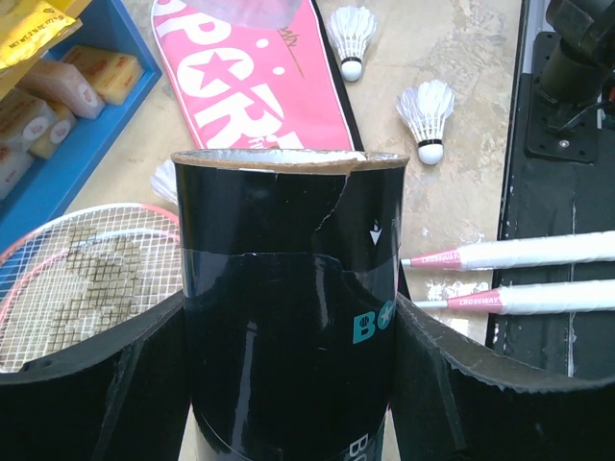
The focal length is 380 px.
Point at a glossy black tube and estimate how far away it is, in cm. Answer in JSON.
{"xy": [288, 288], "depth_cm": 8.6}
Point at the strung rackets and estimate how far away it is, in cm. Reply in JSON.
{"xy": [82, 279], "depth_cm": 39.4}
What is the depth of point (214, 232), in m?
0.09
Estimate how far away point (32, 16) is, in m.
0.36
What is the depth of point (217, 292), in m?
0.09
